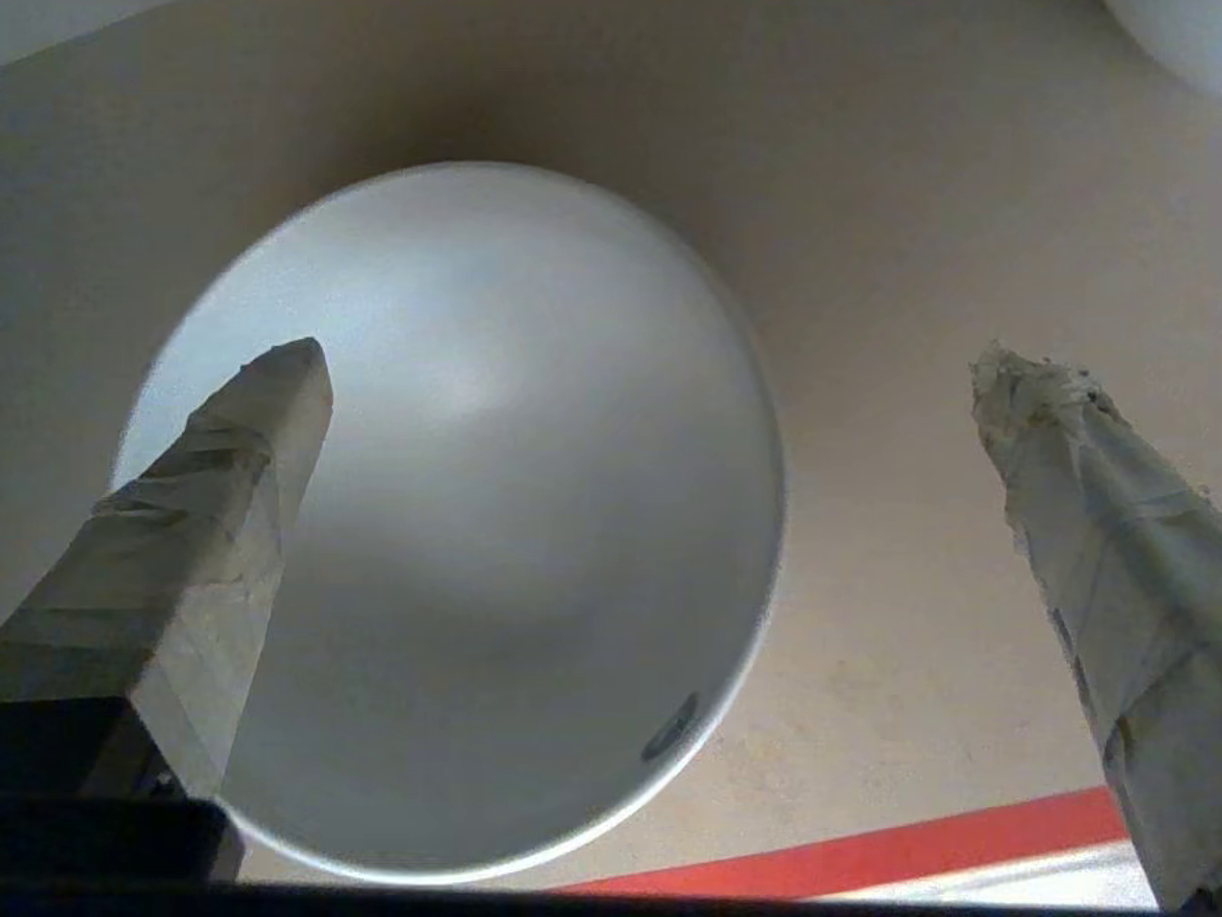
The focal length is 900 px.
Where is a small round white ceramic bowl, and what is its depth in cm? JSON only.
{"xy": [517, 502], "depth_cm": 19.4}
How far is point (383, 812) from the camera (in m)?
0.14
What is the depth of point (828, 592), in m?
0.19
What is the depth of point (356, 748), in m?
0.16
